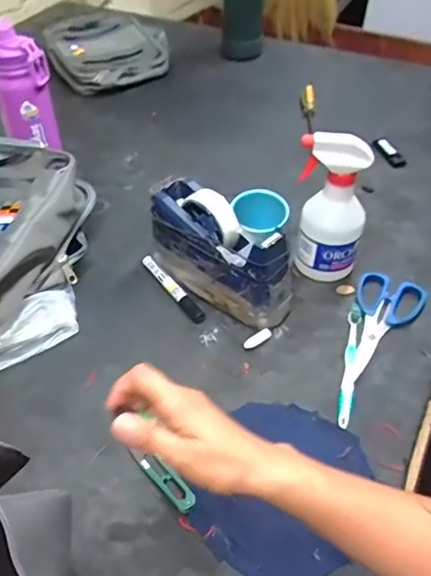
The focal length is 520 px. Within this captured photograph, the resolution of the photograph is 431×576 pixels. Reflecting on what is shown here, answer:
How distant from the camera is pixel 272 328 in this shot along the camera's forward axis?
641 mm

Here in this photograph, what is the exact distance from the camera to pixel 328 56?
3.868 ft

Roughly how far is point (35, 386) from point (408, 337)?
44.2 cm

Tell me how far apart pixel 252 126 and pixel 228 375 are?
0.51m

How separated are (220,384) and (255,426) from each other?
0.07 metres

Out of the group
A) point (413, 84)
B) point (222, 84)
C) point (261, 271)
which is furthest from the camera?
point (222, 84)

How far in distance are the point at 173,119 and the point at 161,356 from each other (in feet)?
2.01

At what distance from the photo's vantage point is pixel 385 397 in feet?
1.88

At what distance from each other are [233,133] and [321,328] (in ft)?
1.46

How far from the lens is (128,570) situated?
1.443 feet

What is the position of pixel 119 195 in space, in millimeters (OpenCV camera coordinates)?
(-155, -147, 837)

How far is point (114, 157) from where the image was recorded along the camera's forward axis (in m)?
0.93

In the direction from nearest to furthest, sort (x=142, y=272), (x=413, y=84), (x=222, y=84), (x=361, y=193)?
(x=142, y=272)
(x=361, y=193)
(x=413, y=84)
(x=222, y=84)

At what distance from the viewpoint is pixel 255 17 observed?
1.16 meters

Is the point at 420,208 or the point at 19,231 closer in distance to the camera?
the point at 19,231

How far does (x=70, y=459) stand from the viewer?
515 millimetres

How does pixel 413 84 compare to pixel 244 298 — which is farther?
pixel 413 84

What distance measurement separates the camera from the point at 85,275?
2.278 ft

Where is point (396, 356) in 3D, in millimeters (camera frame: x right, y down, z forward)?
(211, 80, 615)

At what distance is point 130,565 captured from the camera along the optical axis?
443 mm

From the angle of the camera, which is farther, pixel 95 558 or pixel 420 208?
pixel 420 208

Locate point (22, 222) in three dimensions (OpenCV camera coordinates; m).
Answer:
(-0.226, -0.076, 0.601)

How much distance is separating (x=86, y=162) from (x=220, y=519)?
66.8 centimetres
